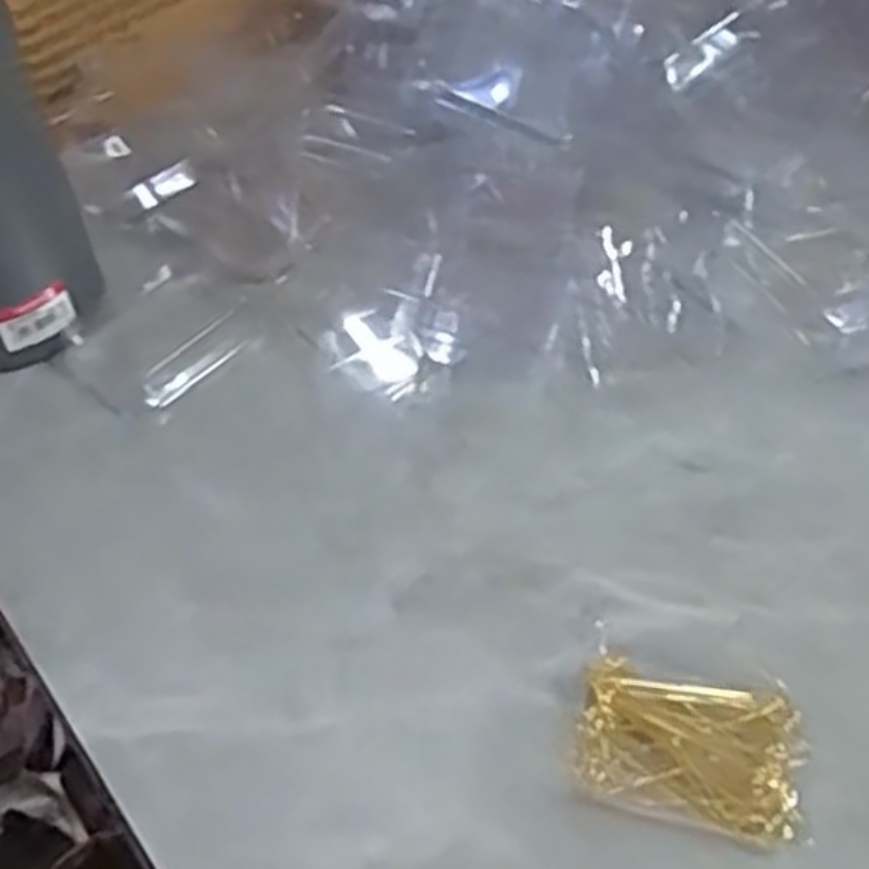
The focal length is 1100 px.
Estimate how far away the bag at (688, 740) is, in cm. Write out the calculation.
Endpoints: (573, 728), (797, 776)
Real size ≈ 7.5 cm
Size in the image = sqrt((797 - 573)^2 + (776 - 728)^2) = 229 px
Distance from the camera = focal length * real size / size in the image = 1100 * 7.5 / 229 = 36.0 cm
